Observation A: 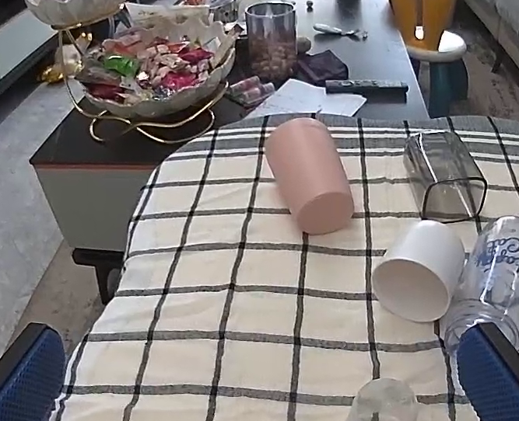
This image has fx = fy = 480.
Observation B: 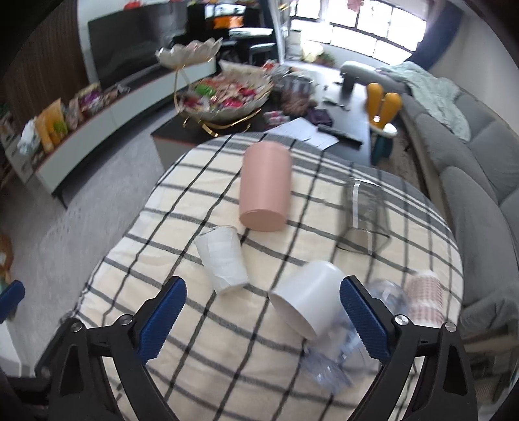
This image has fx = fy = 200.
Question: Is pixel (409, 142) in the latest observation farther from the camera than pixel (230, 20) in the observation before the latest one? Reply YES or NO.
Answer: YES

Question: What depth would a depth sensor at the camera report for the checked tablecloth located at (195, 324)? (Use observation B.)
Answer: ~196 millimetres

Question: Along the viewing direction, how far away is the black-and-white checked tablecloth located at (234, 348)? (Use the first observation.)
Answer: ~372 millimetres

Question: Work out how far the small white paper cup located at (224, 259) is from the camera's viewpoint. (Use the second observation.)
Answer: ~197 millimetres

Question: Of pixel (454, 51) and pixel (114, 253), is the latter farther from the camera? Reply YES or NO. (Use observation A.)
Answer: NO

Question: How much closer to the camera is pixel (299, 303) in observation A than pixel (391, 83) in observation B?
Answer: 974 millimetres

